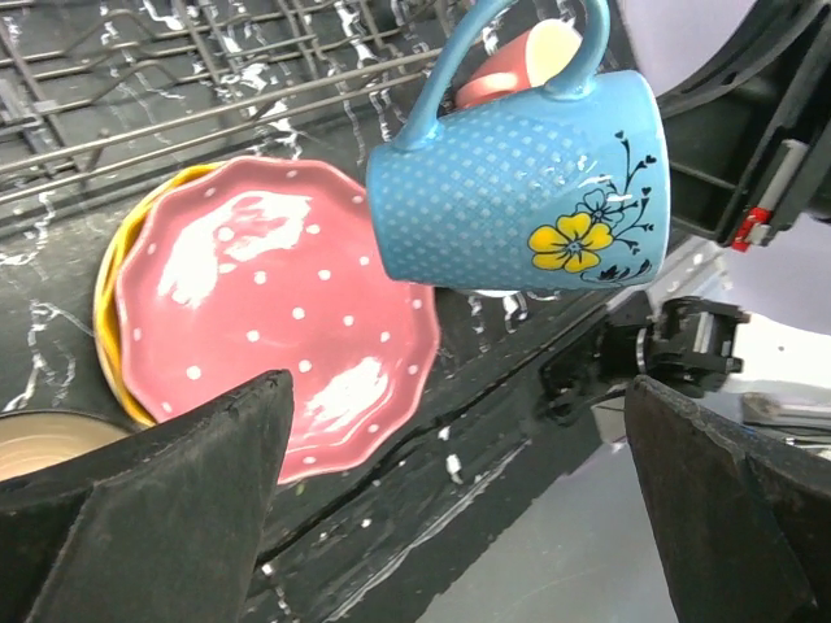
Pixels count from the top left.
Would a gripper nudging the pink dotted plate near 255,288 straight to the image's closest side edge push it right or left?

left

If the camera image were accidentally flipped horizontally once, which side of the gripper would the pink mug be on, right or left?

left

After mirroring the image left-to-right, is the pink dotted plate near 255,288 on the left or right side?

right

